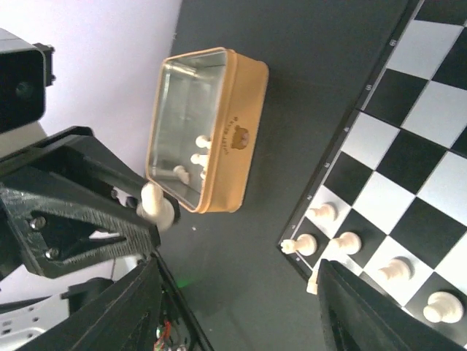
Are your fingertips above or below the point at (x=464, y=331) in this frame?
The fingertips appear above the point at (x=464, y=331) in the frame.

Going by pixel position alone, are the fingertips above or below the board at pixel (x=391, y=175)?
The fingertips appear below the board at pixel (x=391, y=175) in the image.

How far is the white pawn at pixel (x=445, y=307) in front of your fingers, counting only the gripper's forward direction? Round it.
4cm or so.

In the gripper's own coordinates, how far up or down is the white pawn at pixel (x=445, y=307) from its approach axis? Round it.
Offset is 6cm down.

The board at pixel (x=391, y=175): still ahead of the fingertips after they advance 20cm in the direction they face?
No.

